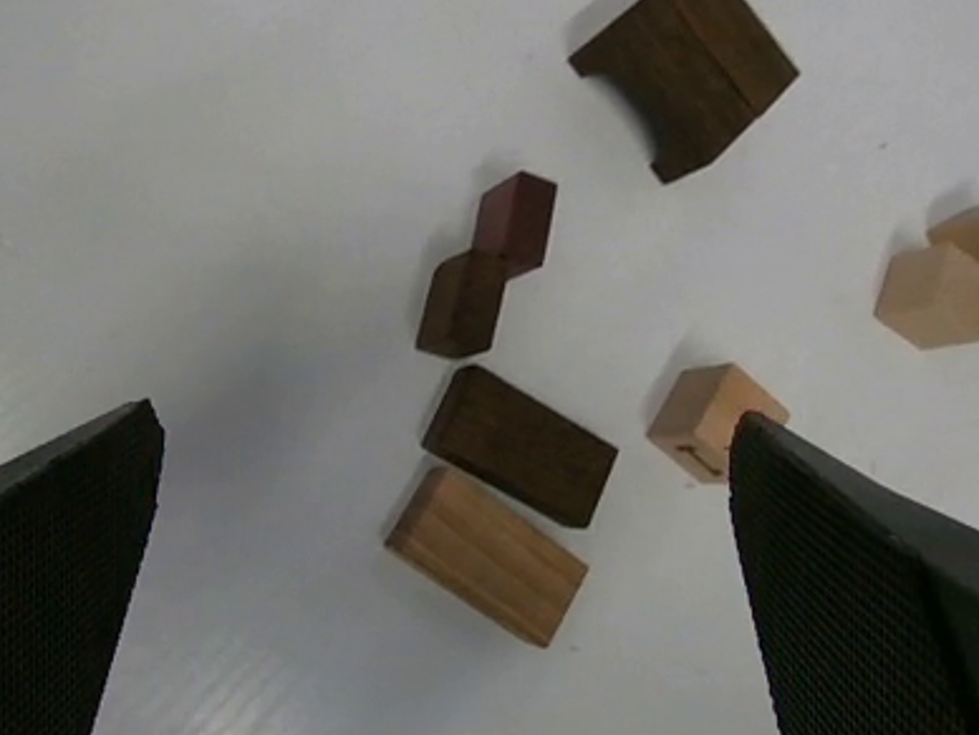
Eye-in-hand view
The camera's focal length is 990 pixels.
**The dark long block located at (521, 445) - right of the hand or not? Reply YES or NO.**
YES

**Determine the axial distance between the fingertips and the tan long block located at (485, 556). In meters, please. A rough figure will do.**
About 0.05 m along the axis.

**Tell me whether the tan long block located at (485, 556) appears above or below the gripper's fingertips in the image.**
The tan long block located at (485, 556) appears below the gripper's fingertips in the image.

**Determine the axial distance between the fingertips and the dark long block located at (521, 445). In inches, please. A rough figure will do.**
About 3 in, forward only.

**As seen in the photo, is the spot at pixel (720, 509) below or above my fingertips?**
In the photo, the spot at pixel (720, 509) is below the fingertips.

